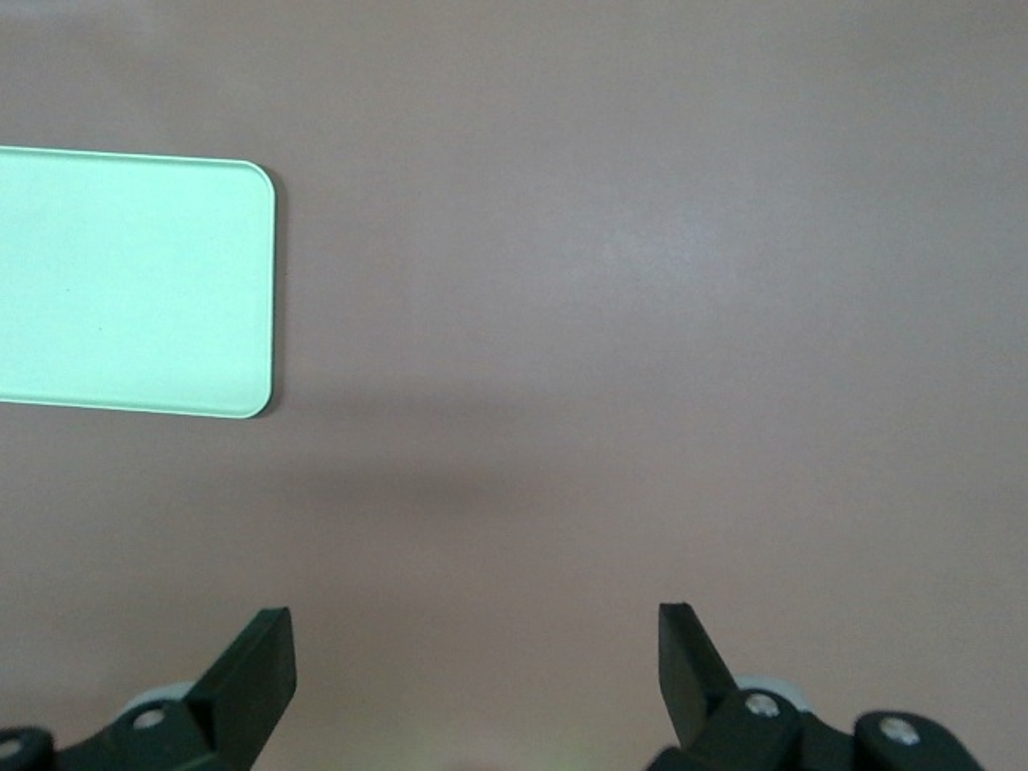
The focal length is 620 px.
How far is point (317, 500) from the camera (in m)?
0.675
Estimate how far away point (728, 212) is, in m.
0.622
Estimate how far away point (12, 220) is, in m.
0.646
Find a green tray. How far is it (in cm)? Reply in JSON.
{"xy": [137, 257], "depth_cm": 64.7}
